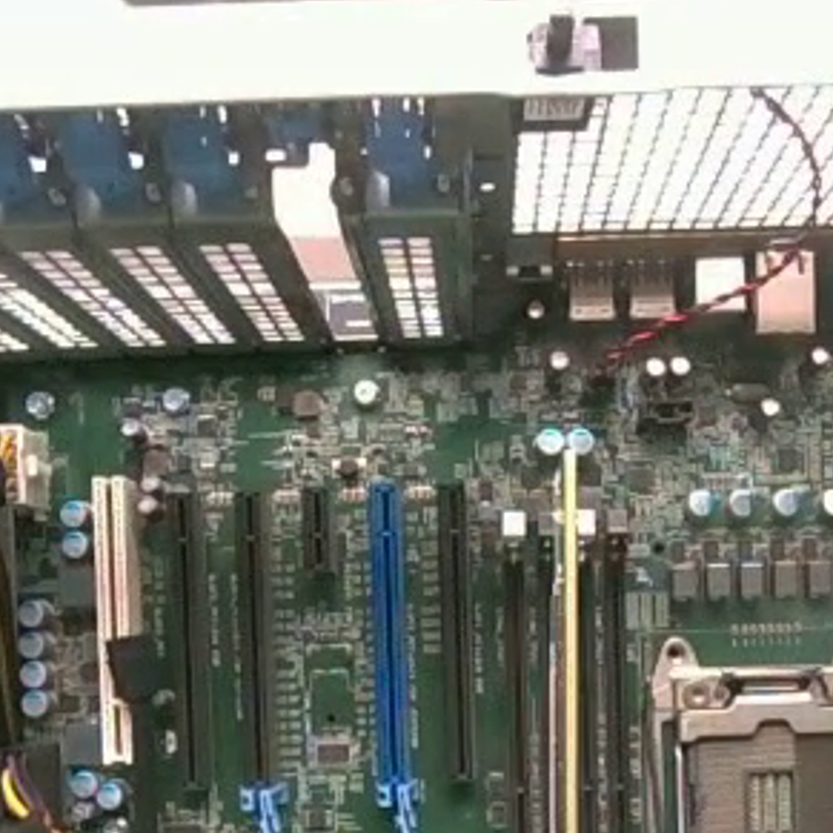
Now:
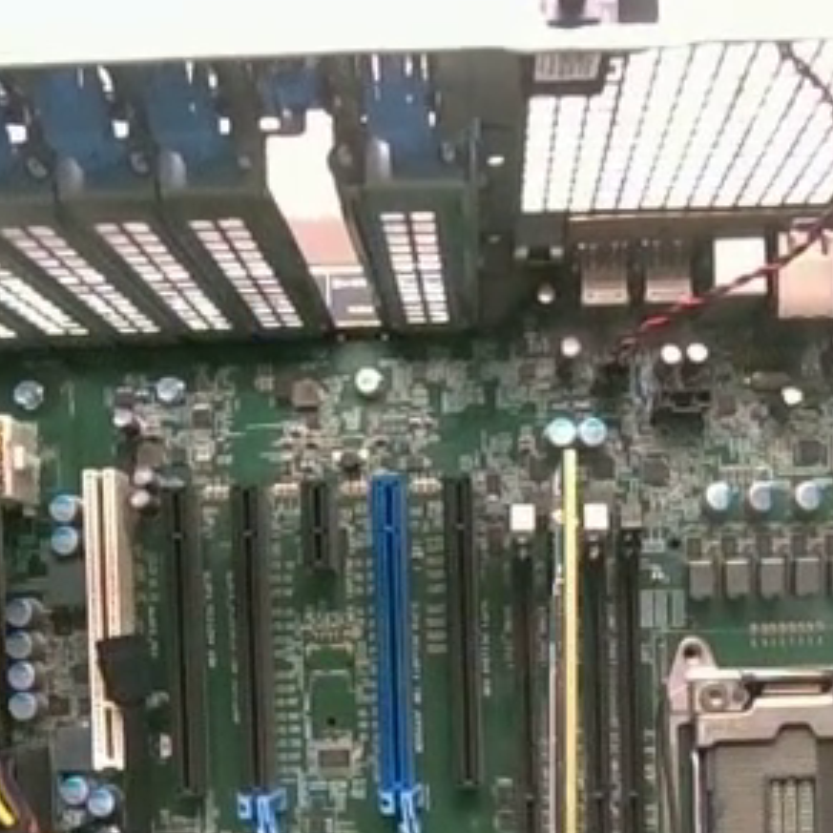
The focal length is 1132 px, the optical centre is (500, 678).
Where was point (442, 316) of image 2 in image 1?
[436, 331]
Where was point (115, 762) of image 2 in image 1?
[124, 757]
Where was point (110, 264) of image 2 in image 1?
[122, 284]
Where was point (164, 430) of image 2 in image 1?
[170, 439]
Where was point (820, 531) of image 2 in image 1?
[797, 535]
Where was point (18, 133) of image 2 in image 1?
[39, 164]
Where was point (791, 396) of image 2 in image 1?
[770, 407]
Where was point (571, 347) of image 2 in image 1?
[559, 361]
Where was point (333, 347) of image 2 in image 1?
[332, 360]
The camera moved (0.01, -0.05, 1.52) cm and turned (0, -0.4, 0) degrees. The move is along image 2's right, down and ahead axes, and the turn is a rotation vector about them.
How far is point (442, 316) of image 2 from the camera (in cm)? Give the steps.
In image 1: (436, 331)
Lens distortion: small
Without the rotation = (436, 331) rotated by (0, 0.4, 0) degrees = (444, 331)
Shift in y = 331 - 316 = 15 px
Pixels from centre = 331 - 678 = -347 px
Depth = (focal length × move down - pixels from centre × move ahead) / shift = (1132 × (-0.05) - (-347) × 1.52) / 15 = (-56.6 - (-527.44)) / 15 = 470.84 / 15 = 31.4 cm
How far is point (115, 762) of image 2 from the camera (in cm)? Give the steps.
In image 1: (124, 757)
Lens distortion: small
Without the rotation = (124, 757) rotated by (0, 0.4, 0) degrees = (133, 757)
Shift in x = 133 - 115 = 18 px
Pixels from centre = 133 - 500 = -367 px
Depth = (focal length × move right - pixels from centre × move ahead) / shift = (1132 × 0.01 - (-367) × 1.52) / 18 = (11.32 - (-557.84)) / 18 = 569.16 / 18 = 31.6 cm
